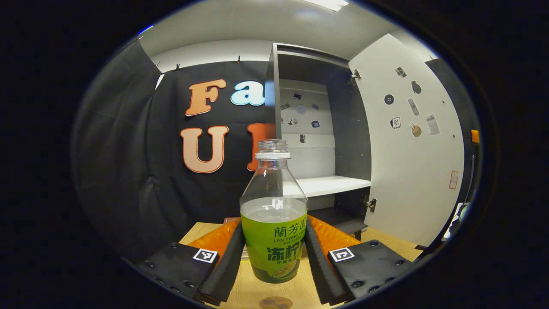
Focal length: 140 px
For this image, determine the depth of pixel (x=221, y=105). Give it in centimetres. approx. 73.5 cm
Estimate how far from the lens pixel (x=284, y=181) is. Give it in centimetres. approx. 11.3 cm
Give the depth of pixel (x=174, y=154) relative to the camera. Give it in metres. approx. 0.677 m
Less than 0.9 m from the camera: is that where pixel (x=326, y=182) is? yes
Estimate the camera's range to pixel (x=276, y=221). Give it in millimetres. approx. 95 mm
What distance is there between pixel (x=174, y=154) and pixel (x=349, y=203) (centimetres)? approx. 99.4 cm
